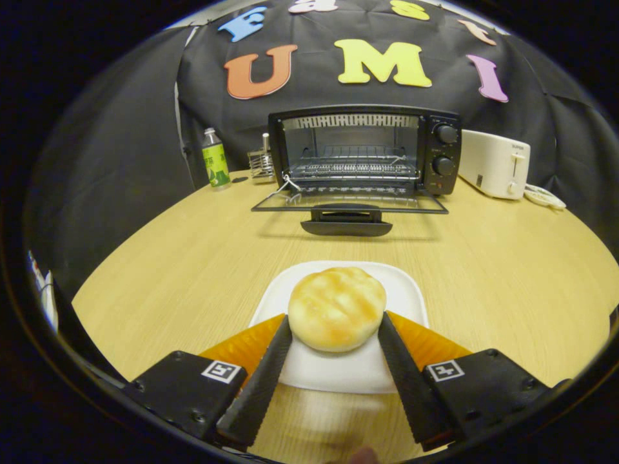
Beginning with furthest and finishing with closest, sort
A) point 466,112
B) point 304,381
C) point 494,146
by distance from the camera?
point 466,112 > point 494,146 > point 304,381

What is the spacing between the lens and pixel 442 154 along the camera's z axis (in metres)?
0.276

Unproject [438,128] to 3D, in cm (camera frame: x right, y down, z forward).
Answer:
(20.3, -19.9, 24.7)

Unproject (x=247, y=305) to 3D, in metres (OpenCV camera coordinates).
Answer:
(-0.062, 0.079, 0.181)

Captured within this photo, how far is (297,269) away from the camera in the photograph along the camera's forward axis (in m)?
0.214

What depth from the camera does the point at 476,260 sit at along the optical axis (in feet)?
0.582

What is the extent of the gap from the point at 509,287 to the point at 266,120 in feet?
2.706

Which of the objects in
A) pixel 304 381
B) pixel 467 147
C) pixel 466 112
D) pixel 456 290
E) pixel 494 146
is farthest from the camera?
pixel 466 112

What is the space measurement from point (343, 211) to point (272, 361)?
194 millimetres

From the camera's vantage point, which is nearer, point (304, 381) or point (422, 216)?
point (304, 381)

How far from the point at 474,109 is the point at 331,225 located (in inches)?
31.34

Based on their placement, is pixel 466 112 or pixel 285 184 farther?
pixel 466 112

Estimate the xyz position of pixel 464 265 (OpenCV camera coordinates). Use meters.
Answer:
(0.167, 0.043, 0.176)

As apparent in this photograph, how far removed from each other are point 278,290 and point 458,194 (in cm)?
42.1

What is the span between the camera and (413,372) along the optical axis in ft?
0.202

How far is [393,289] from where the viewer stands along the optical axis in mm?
170

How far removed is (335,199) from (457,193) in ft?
0.904

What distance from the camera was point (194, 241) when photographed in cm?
31.0

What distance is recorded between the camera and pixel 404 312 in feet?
0.471

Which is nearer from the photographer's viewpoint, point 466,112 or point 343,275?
point 343,275

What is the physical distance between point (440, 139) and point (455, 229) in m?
0.172

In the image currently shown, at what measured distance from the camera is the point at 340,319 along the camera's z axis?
11.0 cm

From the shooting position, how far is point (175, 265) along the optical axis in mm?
258
